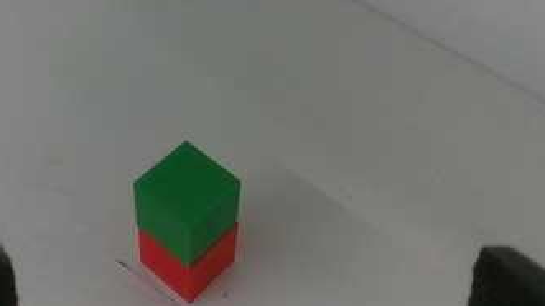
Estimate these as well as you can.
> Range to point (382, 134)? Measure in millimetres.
663 millimetres, roughly.
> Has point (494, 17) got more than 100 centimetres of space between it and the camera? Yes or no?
no
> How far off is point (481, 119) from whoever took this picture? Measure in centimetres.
69 centimetres.
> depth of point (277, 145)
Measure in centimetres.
64 centimetres.
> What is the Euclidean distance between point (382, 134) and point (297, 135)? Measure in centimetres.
They're about 8 centimetres apart.
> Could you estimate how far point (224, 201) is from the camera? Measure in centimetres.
About 48 centimetres.
